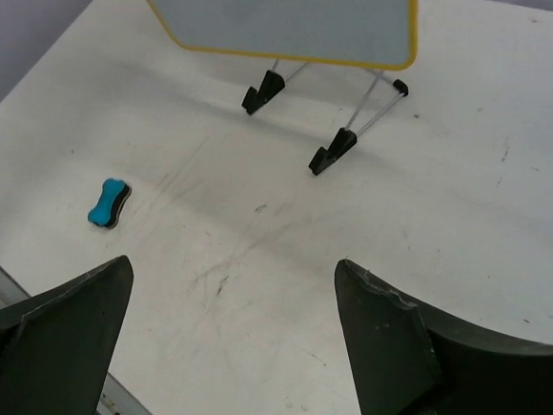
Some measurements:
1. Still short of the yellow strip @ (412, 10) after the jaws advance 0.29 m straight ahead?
No
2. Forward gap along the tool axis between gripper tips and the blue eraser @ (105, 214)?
Approx. 26.1 cm
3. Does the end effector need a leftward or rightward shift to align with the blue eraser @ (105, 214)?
Left
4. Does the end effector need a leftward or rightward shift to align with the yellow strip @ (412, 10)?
Right
